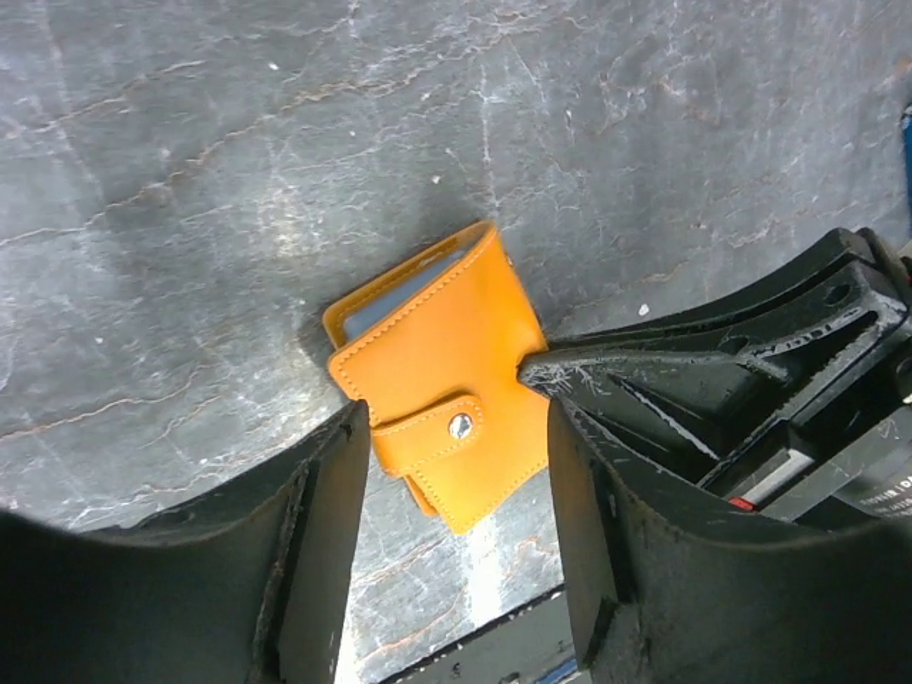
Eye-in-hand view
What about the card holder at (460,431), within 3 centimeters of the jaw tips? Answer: no
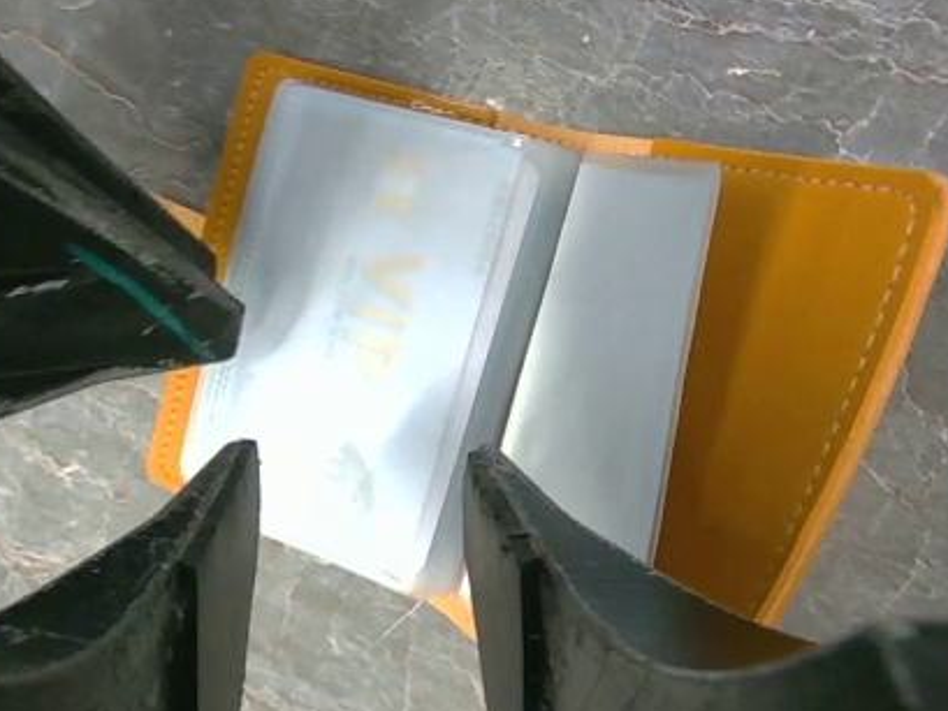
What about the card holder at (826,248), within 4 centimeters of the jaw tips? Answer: no
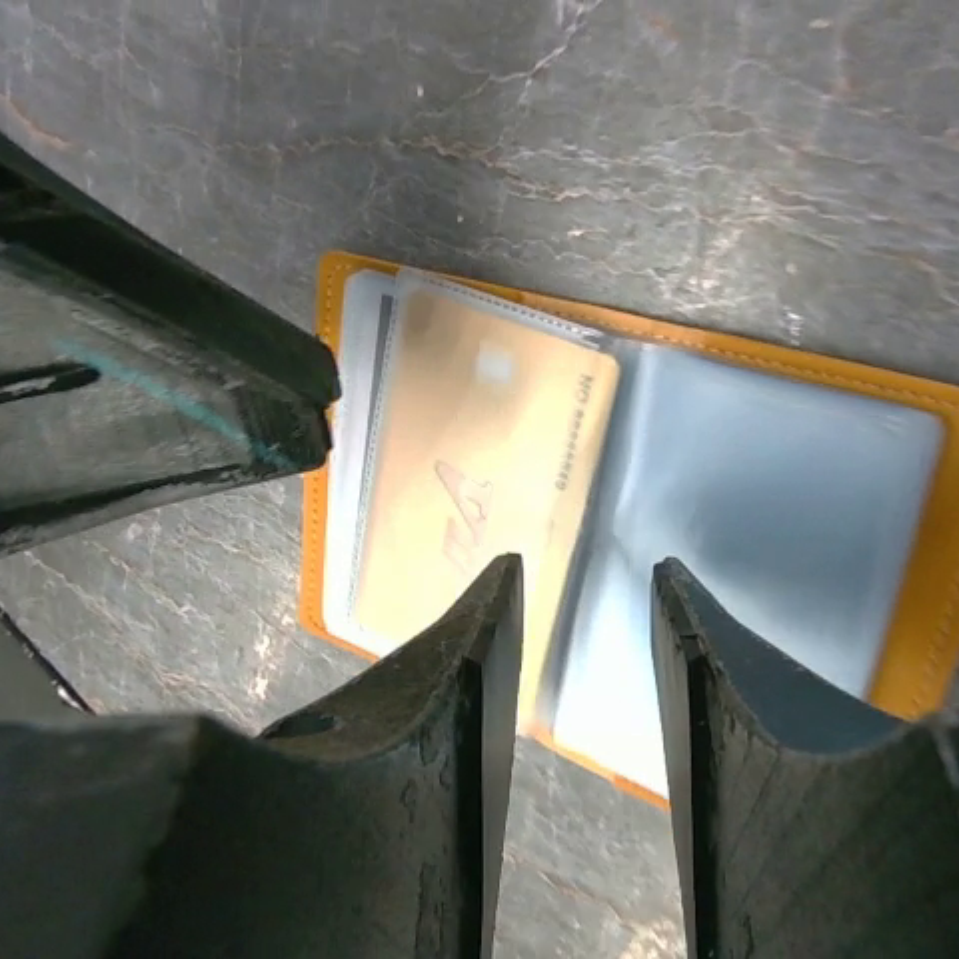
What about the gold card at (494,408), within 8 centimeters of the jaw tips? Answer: yes
